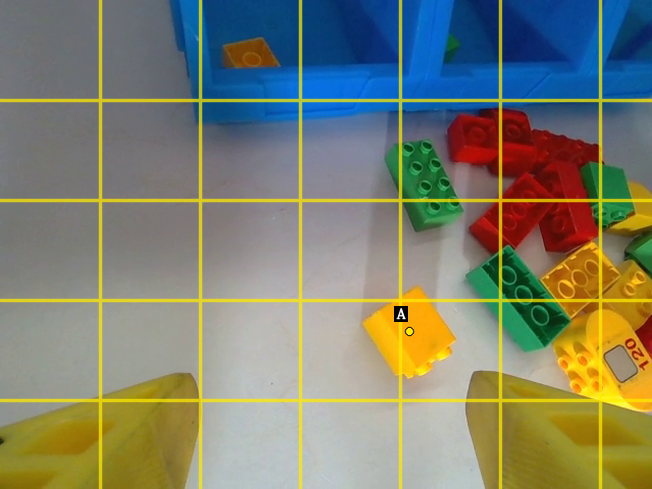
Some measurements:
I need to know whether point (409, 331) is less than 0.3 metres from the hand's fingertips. Yes.
